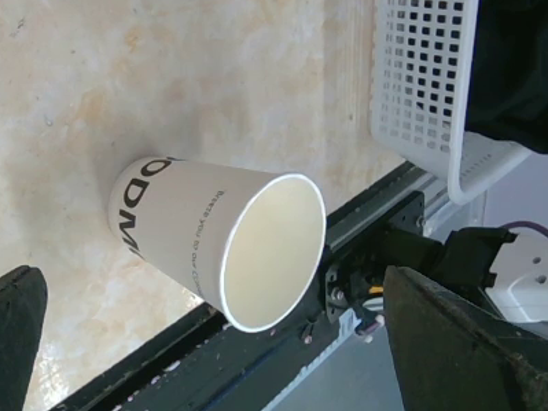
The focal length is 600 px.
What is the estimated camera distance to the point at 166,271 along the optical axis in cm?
33.2

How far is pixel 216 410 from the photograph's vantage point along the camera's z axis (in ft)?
1.641

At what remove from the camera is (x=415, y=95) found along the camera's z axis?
1.704 feet

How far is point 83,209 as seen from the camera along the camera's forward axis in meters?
0.345

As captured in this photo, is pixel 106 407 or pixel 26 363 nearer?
pixel 26 363

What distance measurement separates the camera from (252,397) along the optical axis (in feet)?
1.763

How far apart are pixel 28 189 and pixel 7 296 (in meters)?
0.213

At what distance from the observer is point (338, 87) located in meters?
0.530

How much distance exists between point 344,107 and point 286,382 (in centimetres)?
26.6

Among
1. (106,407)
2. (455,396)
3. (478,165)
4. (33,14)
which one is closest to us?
(455,396)

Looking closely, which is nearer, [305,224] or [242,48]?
[305,224]

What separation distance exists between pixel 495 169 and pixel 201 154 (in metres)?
0.315

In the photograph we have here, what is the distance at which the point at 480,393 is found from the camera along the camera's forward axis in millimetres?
97

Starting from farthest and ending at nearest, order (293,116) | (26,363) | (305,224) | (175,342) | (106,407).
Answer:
(293,116) → (175,342) → (106,407) → (305,224) → (26,363)

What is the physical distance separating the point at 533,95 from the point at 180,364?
42.3 cm

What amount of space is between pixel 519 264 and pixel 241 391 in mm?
261

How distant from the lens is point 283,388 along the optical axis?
57.8 centimetres

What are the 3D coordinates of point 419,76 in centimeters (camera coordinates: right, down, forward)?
(12.0, -10.8, 50.9)

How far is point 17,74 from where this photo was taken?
29.1 cm

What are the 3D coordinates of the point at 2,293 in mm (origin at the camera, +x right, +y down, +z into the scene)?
(-55, 18, 115)

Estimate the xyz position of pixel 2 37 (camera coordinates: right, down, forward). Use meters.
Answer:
(-0.135, -0.083, 0.280)

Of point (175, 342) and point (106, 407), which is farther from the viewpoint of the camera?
point (175, 342)

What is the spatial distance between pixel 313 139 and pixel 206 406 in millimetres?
243
